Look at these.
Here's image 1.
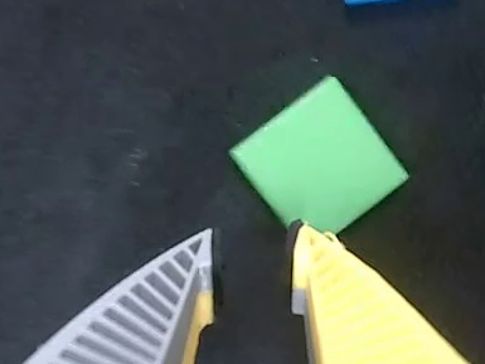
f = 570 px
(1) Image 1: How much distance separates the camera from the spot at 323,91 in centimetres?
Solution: Around 15.1 cm
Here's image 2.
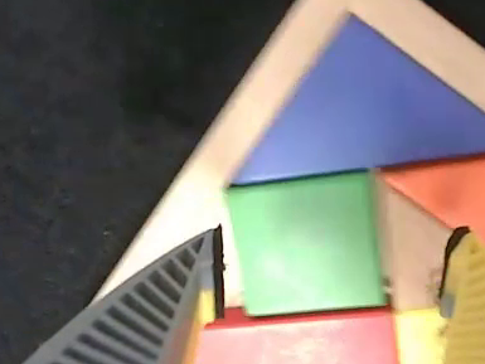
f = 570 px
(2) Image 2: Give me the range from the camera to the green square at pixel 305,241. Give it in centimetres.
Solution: Around 14.0 cm
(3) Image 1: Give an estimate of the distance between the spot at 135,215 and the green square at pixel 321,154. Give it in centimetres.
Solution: Around 5.4 cm
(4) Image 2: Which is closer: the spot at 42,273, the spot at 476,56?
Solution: The spot at 476,56
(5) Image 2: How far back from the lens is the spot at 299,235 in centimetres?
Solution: Around 14.0 cm
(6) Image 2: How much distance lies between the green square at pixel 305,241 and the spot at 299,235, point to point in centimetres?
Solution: Around 0.2 cm
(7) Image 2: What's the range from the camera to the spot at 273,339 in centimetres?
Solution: Around 14.9 cm
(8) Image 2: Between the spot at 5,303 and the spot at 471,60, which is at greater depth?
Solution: The spot at 5,303
